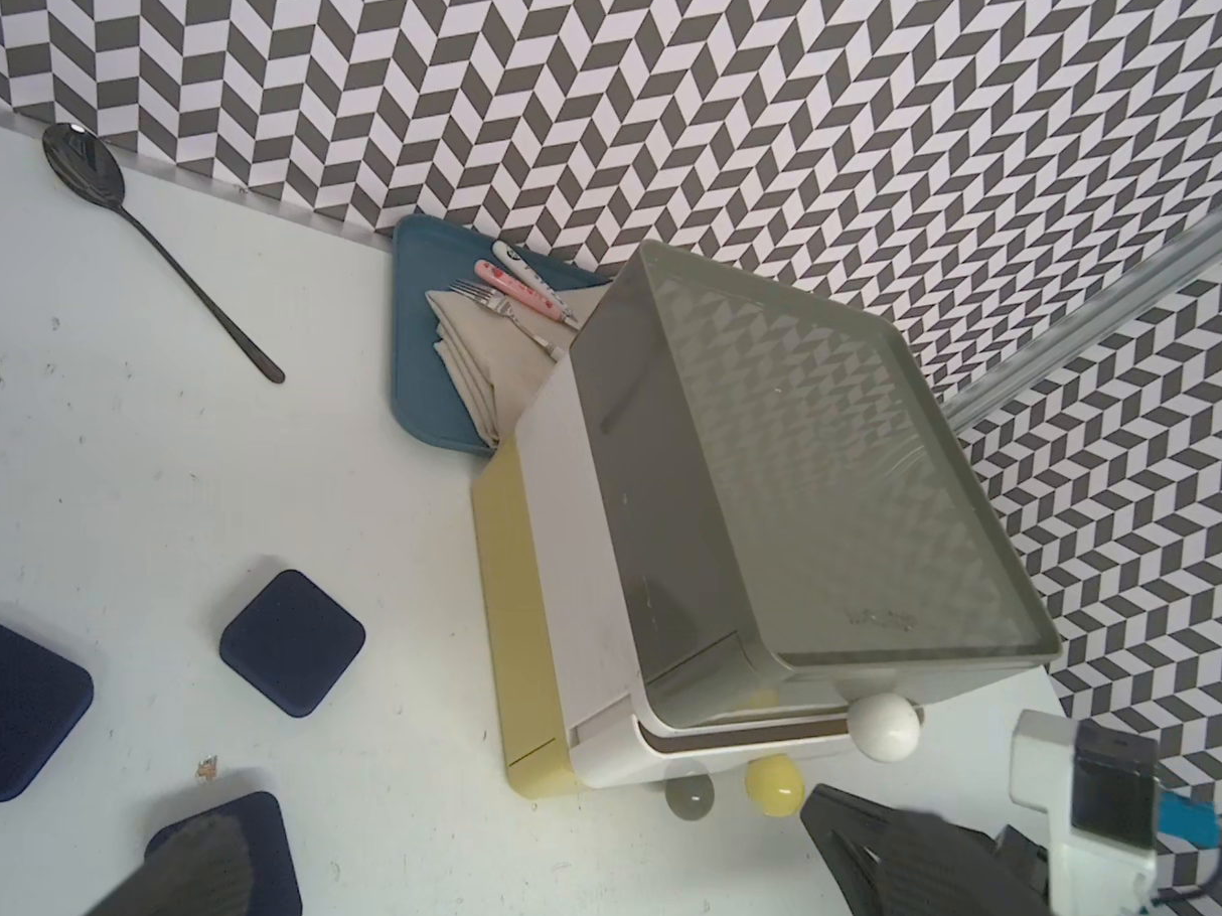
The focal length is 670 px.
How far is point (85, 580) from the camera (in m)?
0.339
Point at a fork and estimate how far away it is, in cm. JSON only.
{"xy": [476, 291], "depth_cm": 55.5}
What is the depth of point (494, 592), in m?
0.426
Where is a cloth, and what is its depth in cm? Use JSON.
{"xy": [496, 366], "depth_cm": 50.4}
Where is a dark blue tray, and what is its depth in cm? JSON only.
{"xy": [436, 249], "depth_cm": 56.8}
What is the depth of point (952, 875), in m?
0.076
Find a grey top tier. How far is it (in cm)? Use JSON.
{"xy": [818, 564], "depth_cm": 28.2}
